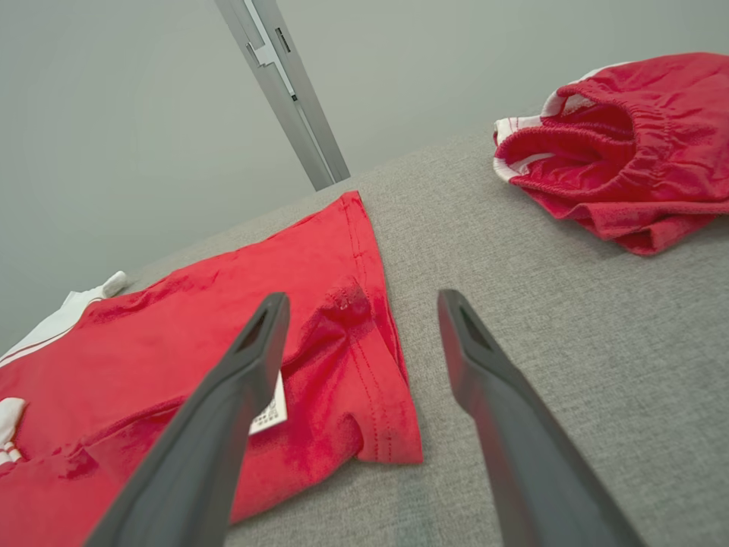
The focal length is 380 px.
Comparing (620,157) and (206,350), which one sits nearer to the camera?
(620,157)

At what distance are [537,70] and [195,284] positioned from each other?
24.50 inches

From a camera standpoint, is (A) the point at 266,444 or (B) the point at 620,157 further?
(B) the point at 620,157

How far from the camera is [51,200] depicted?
0.667 metres

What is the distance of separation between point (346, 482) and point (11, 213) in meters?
0.872

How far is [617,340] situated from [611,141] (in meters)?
0.106

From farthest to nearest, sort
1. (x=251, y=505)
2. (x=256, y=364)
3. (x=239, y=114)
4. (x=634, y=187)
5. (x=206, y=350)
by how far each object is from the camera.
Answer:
1. (x=239, y=114)
2. (x=206, y=350)
3. (x=634, y=187)
4. (x=251, y=505)
5. (x=256, y=364)

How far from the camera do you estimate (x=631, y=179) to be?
0.175 metres

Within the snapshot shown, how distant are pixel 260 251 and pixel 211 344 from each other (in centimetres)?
10.0

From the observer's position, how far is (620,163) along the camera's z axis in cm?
20.3

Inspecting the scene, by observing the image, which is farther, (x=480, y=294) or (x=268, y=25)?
(x=268, y=25)

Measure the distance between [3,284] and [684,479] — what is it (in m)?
1.107

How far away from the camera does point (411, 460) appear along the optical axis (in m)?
0.150

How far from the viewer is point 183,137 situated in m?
0.628

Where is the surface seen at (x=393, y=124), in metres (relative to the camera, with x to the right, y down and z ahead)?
(0.051, -0.259, 0.651)

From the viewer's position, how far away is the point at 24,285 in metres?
0.773

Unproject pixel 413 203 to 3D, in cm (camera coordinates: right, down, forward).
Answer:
(3.8, -5.4, 29.5)

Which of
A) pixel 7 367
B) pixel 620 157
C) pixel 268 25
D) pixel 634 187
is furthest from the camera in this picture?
pixel 268 25

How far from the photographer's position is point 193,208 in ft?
2.317

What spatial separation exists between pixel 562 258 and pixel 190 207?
677 millimetres

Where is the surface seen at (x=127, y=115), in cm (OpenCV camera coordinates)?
(-39.3, -26.2, 59.6)

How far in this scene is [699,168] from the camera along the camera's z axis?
16.7 centimetres

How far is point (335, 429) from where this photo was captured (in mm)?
157
